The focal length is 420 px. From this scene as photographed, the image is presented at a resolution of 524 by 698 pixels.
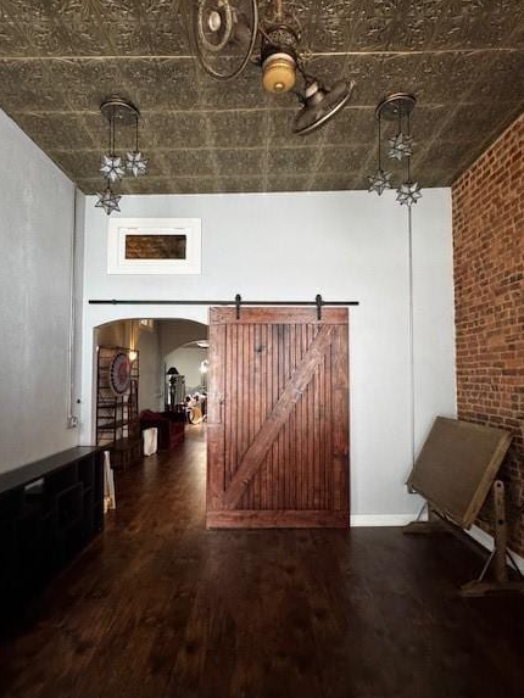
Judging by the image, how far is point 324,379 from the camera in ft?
13.5

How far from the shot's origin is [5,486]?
2491mm

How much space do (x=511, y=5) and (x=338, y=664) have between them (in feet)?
11.2

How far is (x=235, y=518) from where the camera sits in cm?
398

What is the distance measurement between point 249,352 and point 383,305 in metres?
1.41

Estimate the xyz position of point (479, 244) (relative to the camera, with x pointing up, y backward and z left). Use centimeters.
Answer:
(90, -369, -188)

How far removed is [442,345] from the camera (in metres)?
4.15

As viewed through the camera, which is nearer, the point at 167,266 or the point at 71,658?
the point at 71,658

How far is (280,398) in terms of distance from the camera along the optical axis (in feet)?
13.5

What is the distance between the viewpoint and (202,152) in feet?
11.6

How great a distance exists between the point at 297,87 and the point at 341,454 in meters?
3.04

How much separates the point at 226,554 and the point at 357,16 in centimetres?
367

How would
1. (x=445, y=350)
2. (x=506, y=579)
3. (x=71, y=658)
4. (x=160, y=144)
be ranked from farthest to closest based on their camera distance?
(x=445, y=350), (x=160, y=144), (x=506, y=579), (x=71, y=658)

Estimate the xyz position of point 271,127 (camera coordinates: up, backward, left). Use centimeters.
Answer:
(164, -319, -7)

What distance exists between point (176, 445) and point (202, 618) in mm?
6608

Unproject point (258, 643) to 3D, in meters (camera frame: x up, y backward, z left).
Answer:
(-1.60, -2.22, 0.02)

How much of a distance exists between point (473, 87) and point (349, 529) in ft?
11.9

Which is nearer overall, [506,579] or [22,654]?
[22,654]

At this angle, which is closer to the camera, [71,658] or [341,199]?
[71,658]

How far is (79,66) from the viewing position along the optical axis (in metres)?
2.57

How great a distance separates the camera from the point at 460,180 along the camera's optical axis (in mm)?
4045

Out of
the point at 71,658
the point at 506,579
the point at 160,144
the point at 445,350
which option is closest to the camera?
the point at 71,658

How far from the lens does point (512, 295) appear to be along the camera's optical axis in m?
3.20
